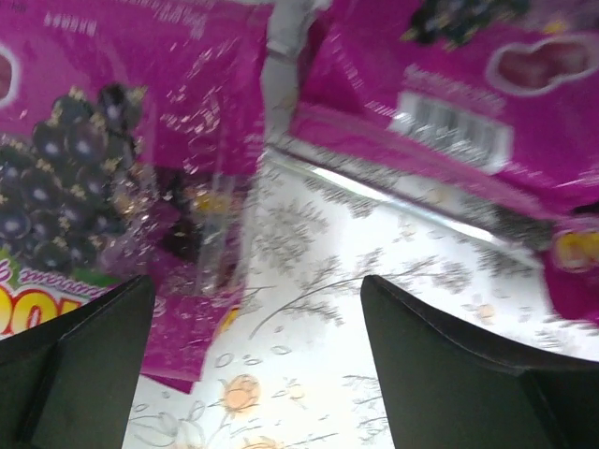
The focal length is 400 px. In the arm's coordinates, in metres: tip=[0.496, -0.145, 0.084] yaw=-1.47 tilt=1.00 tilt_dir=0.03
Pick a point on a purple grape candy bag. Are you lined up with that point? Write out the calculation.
Purple grape candy bag: at (449, 88)
Going straight down, the gripper lands at: (246, 279)
Gap right in the picture: about 0.071 m
Gap up in the picture: about 0.072 m
Picture right, in the arm's axes = (cos(yaw), sin(yaw)) = (cos(-1.47), sin(-1.47)) = (0.101, -0.995)
Picture up, in the arm's axes = (-sin(yaw), cos(yaw)) = (0.995, 0.101)
Move = gap right * picture right + gap up * picture up = 0.071 * (0.101, -0.995) + 0.072 * (0.995, 0.101) = (0.079, -0.063) m
New position = tip + move = (0.496, -0.145) + (0.079, -0.063) = (0.575, -0.208) m
Length of the move = sqrt(0.079^2 + (-0.063)^2) = 0.101 m
Lined up (within 0.02 m)? 0.101 >= 0.02, so no
